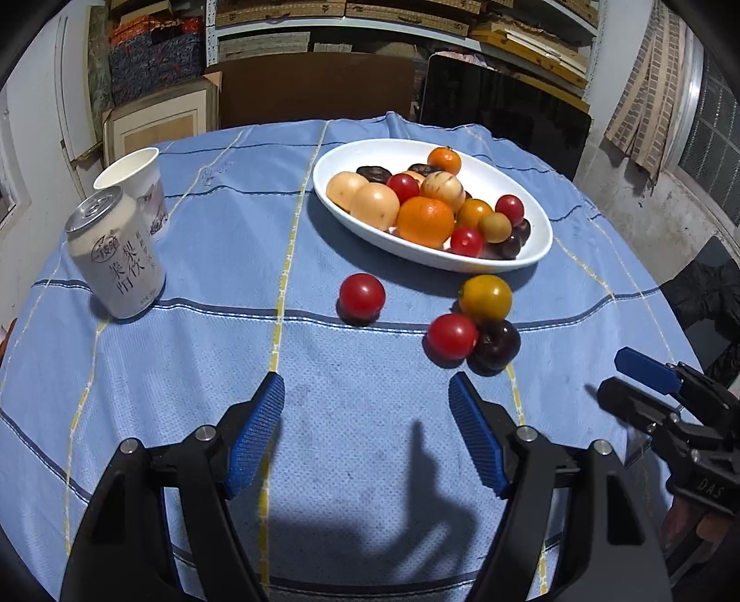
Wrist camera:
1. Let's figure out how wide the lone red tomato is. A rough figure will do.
29 mm.
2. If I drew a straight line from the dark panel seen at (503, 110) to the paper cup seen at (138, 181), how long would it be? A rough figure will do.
1365 mm.
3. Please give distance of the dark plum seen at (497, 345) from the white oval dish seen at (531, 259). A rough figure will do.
89 mm.
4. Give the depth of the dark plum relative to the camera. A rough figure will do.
160 mm.
